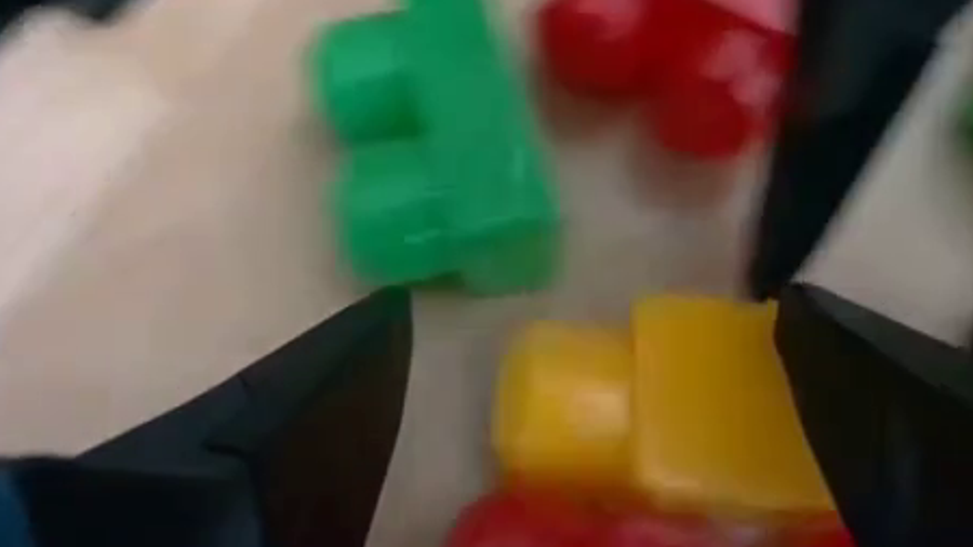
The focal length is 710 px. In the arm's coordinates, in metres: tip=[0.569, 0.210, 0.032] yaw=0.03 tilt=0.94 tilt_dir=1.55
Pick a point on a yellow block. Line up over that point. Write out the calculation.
Yellow block: at (638, 396)
Where the gripper would land: (594, 324)
Offset right in the picture ≈ 0.006 m
Offset up in the picture ≈ -0.012 m
Picture right, in the arm's axes = (cos(yaw), sin(yaw)) = (cos(0.03), sin(0.03)) = (1.000, 0.030)
Picture up, in the arm's axes = (-sin(yaw), cos(yaw)) = (-0.030, 1.000)
Move = offset right · picture right + offset up · picture up = 0.006 · (1.000, 0.030) + (-0.012) · (-0.030, 1.000) = (0.006, -0.012) m
Target = tip + move = (0.569, 0.210) + (0.006, -0.012) = (0.575, 0.198) m
Distance to move = √(0.006² + (-0.012)²) = 0.013 m
Lined up before the move (within 0.02 m)? 0.013 < 0.02, so yes
